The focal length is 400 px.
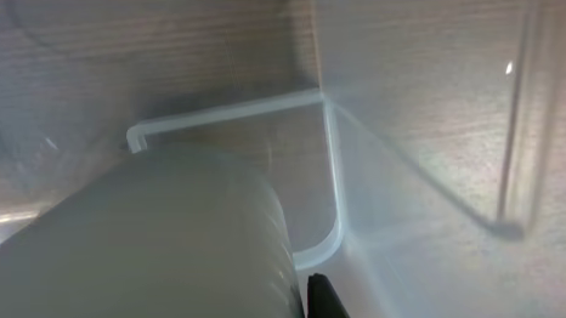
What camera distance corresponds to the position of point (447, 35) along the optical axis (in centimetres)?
13.8

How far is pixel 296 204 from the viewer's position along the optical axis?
0.163 m

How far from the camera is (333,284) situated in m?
0.185

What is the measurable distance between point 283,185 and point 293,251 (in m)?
0.034

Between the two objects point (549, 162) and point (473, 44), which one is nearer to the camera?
point (473, 44)

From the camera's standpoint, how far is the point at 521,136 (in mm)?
160

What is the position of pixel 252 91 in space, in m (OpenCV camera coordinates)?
(-0.011, -0.024, 0.140)

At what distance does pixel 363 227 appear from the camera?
17.3cm

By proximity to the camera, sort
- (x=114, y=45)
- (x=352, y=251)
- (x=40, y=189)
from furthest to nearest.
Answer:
(x=352, y=251) → (x=40, y=189) → (x=114, y=45)

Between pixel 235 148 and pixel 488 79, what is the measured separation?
100 mm

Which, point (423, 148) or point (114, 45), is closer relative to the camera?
point (114, 45)

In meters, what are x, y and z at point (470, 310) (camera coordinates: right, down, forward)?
(0.100, 0.081, 0.205)

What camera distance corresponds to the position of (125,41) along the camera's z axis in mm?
128

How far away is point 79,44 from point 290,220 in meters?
0.100

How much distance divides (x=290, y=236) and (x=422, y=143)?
67mm

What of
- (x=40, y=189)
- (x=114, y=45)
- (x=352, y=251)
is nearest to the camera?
(x=114, y=45)

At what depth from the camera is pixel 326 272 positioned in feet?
0.592

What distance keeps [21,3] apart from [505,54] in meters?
0.163

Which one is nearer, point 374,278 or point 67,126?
point 67,126

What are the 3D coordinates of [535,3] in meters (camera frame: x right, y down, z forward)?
(0.090, -0.056, 0.135)

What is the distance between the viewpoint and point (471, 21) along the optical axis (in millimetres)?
136

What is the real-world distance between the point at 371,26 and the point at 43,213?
134 millimetres

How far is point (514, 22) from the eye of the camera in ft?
0.452
